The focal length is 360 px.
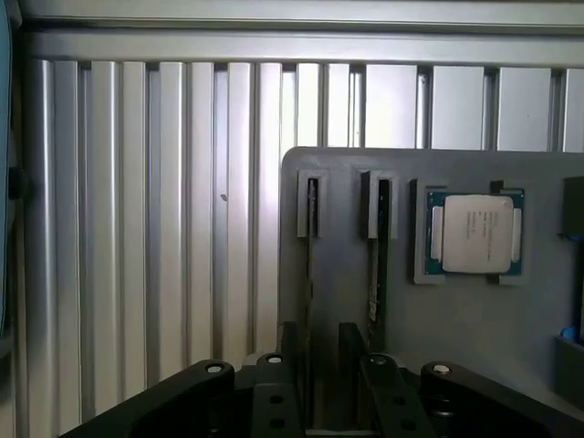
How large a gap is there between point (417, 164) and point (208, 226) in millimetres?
128

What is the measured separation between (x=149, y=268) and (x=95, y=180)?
0.062 meters

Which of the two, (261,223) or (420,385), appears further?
(261,223)

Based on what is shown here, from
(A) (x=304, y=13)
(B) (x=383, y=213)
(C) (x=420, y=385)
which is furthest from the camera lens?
(A) (x=304, y=13)

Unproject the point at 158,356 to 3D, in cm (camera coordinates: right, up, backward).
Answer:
(-8.1, -8.1, -21.8)

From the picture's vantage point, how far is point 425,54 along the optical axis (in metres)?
0.210

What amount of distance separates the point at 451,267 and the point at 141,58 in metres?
0.214

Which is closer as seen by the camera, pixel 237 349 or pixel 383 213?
pixel 383 213

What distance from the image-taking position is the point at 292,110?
8.43 inches

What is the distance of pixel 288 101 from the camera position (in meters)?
0.214

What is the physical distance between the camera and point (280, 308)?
21.2 cm

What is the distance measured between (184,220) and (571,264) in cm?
22.9

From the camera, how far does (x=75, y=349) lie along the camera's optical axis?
0.216m

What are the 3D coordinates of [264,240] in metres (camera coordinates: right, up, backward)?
(-0.016, -0.010, -0.215)

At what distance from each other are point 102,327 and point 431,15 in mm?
270

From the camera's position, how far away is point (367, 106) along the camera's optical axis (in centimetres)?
21.2

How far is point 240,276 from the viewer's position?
8.52 inches

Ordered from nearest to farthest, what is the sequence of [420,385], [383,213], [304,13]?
[420,385] < [383,213] < [304,13]

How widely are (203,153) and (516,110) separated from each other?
0.617 feet

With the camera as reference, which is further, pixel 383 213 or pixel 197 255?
pixel 197 255

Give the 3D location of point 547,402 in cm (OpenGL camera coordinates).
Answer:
(15.2, -10.7, -21.1)

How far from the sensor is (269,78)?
21.2 centimetres

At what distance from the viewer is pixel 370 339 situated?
0.671 feet
